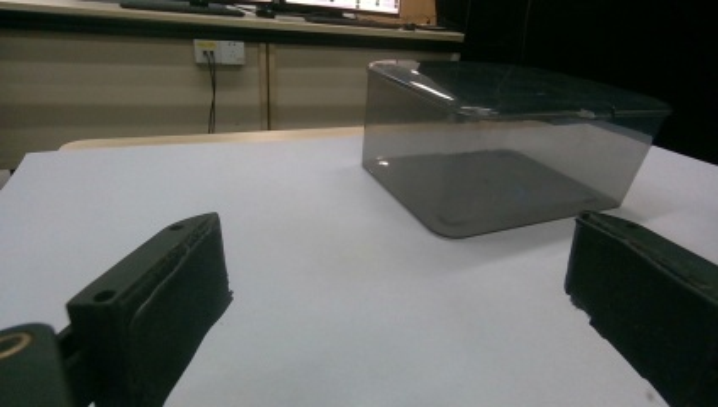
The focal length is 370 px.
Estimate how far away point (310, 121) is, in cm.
163.0
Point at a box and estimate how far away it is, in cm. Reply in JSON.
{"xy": [510, 156], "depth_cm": 26.0}
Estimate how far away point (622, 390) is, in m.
0.178
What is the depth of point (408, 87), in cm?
28.6
